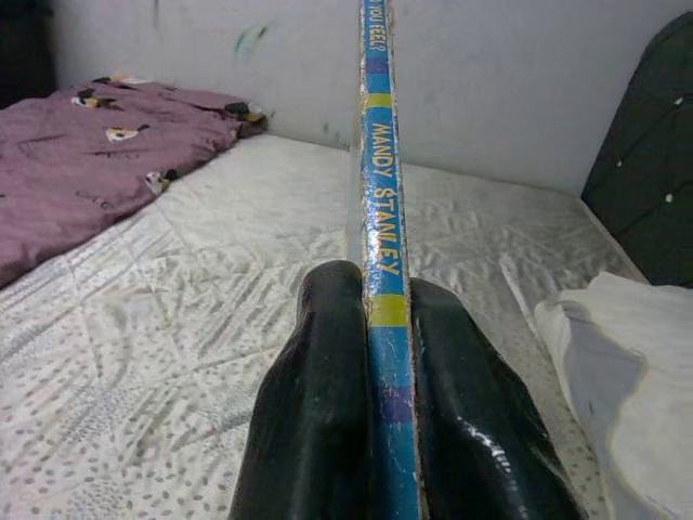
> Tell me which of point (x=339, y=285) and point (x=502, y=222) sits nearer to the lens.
point (x=339, y=285)
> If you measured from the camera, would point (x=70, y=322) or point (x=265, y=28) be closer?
point (x=70, y=322)
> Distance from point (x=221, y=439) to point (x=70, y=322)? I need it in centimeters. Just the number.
29.3
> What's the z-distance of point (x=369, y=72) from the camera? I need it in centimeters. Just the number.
11.2
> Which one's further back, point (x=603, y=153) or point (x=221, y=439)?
point (x=603, y=153)
